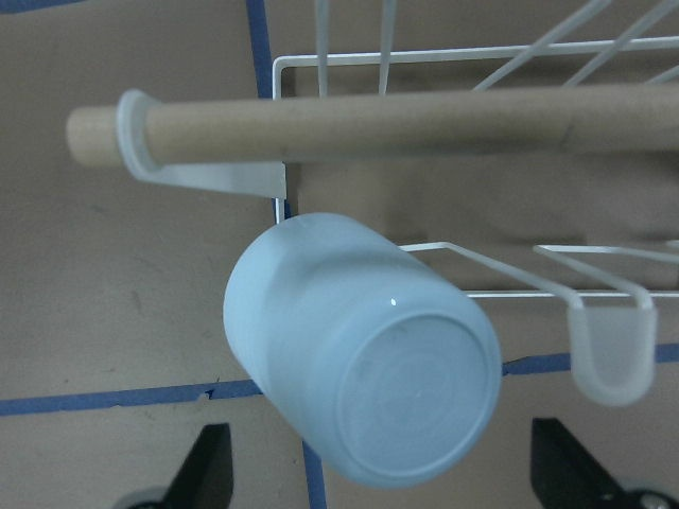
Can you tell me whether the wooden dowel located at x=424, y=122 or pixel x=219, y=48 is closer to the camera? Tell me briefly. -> The wooden dowel located at x=424, y=122 is nearer.
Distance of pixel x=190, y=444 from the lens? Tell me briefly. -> The depth is 29.3 cm.
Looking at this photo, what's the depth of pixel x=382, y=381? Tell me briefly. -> Roughly 12.0 cm.
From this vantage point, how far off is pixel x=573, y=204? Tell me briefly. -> I'd say 26.4 cm.
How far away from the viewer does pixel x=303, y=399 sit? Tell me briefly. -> About 12.1 cm.
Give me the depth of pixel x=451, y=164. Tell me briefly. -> The camera is 26.8 cm from pixel x=451, y=164.
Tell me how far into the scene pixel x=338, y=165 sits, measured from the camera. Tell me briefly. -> Looks like 27.3 cm.
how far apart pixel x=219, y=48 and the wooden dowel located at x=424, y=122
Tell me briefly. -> I get 21.0 cm.
